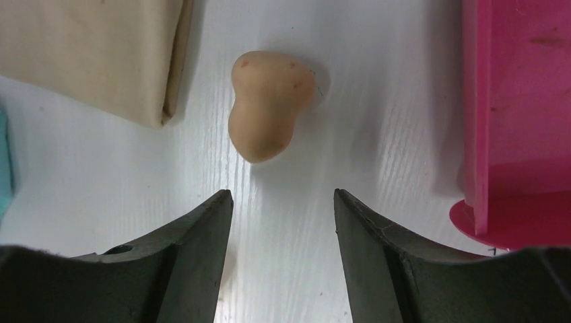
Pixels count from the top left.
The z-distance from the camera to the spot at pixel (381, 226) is 9.3 centimetres.
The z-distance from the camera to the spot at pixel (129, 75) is 15.0 centimetres.
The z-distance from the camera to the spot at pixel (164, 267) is 6.6 centimetres.
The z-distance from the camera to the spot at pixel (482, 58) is 10.4 centimetres.
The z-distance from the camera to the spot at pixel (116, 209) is 19.4 centimetres.
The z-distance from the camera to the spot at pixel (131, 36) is 14.2 centimetres.
